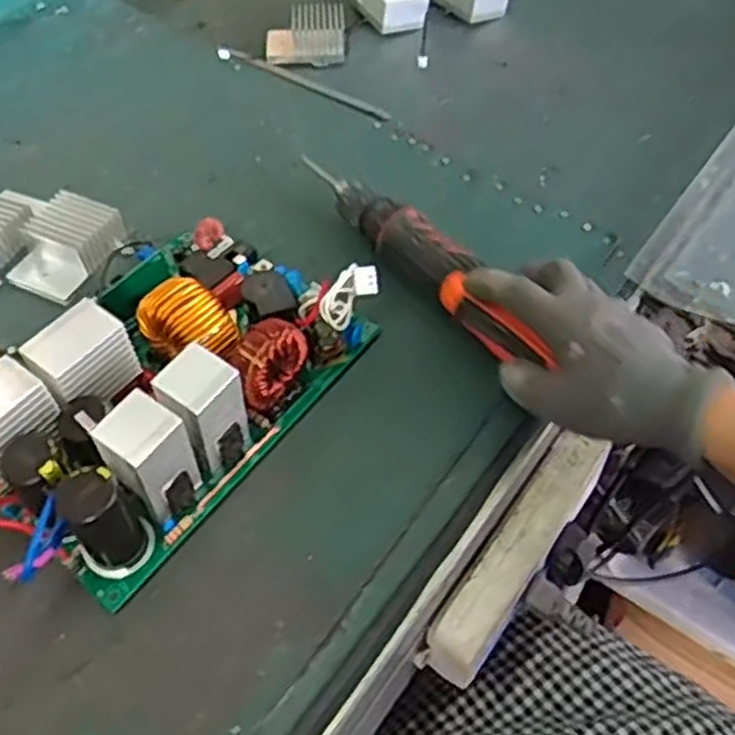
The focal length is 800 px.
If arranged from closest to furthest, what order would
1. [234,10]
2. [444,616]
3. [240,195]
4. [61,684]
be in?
[61,684]
[444,616]
[240,195]
[234,10]

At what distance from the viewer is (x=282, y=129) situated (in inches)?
25.91

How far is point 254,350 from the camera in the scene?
443mm

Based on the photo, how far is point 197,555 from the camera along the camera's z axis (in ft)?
1.414

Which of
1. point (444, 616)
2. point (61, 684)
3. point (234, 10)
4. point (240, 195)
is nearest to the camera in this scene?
point (61, 684)

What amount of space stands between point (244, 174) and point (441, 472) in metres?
0.303

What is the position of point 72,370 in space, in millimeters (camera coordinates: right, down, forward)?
(-156, 1, 426)

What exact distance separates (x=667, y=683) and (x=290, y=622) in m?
0.313

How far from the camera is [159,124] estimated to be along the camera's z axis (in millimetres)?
658

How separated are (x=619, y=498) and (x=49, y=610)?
43.1 cm

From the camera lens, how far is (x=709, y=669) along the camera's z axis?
978 mm

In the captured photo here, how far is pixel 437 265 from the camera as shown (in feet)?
1.678

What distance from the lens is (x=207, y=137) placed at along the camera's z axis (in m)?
0.650

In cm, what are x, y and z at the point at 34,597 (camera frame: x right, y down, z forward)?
(-17.1, 11.8, 41.9)

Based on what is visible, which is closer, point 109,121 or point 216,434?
point 216,434

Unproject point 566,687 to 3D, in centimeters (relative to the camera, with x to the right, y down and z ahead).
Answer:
(13.9, 22.3, 56.6)

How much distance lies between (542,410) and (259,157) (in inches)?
13.13

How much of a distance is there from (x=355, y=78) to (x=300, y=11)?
0.305 ft

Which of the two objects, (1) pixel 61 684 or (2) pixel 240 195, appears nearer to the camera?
(1) pixel 61 684

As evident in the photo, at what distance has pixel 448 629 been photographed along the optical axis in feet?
1.495

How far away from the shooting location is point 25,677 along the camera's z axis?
0.399 meters

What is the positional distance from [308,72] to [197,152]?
0.468 feet

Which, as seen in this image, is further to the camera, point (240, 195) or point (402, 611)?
point (240, 195)
